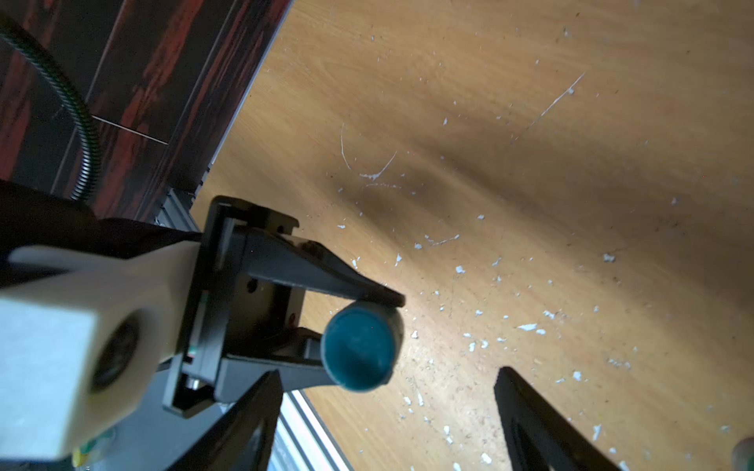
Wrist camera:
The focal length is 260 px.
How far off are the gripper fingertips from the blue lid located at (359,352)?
Roughly 14 millimetres
